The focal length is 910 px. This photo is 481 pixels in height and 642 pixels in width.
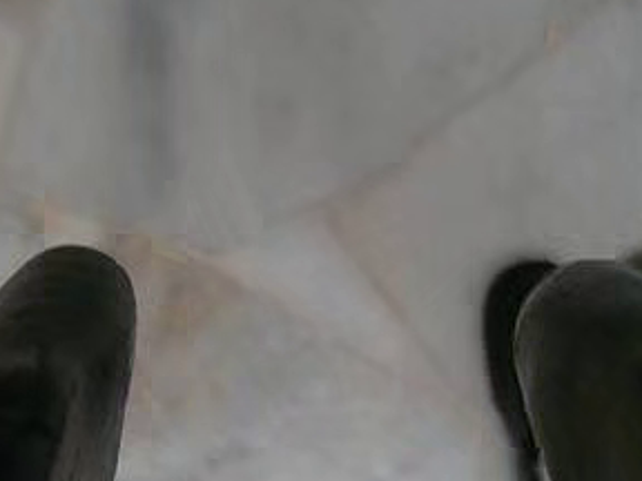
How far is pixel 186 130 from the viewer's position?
632 millimetres

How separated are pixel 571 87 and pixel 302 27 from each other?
0.609 ft

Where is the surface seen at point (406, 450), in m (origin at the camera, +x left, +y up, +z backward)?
(-0.059, -0.147, -0.629)

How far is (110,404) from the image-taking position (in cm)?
8.7

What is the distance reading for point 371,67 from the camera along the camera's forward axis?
0.621 metres

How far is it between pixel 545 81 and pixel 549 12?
4.6cm

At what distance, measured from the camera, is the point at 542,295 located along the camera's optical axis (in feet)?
0.361

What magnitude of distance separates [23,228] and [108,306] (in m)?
0.583

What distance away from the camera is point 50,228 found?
2.103 ft

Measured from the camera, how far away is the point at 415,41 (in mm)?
619

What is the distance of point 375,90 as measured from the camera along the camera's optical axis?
0.622 metres

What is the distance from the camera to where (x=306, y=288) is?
2.063 feet

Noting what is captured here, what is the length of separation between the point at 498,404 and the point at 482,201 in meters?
0.140

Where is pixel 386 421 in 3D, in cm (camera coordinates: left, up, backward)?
(-4.5, -12.7, -62.9)

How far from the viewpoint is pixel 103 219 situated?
63.8 cm

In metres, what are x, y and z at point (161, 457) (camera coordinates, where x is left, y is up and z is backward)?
(0.115, -0.156, -0.639)

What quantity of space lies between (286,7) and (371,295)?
206 mm

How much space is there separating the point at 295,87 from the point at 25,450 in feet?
1.878
